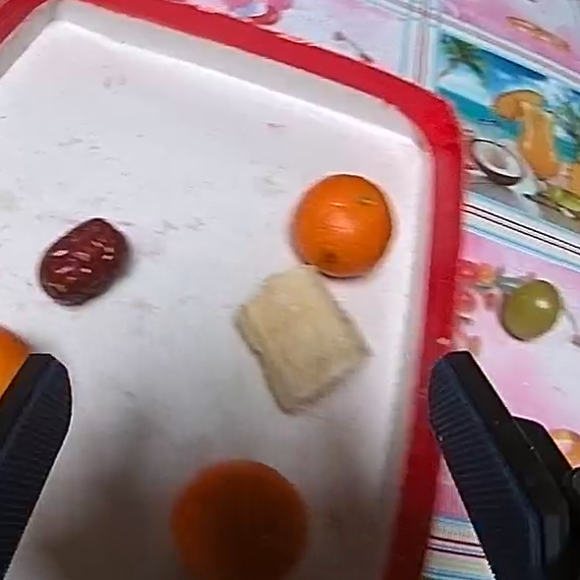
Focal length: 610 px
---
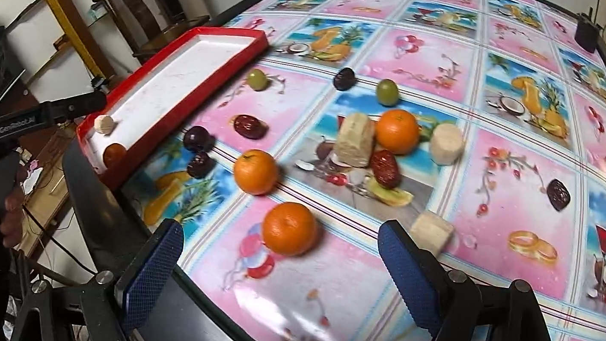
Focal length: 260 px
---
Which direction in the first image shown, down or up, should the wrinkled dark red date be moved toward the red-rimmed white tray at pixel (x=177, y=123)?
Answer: up
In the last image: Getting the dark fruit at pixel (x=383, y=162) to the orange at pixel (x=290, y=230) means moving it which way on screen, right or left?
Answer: left
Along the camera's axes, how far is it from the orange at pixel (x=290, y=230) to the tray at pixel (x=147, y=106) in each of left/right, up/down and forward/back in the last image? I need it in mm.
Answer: 209 left, 115 up and 205 forward
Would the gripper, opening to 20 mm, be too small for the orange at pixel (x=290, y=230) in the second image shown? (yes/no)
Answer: yes
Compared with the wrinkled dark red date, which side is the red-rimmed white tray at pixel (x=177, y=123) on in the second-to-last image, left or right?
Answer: right
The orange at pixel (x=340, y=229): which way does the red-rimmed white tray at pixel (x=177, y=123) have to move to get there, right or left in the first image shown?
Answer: right
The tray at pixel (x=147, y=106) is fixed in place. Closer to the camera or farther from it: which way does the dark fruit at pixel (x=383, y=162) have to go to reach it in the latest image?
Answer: farther
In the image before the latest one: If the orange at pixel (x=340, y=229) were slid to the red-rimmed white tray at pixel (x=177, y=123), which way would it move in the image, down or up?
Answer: up
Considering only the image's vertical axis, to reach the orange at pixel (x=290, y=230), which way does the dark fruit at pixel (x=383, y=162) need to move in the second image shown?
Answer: down
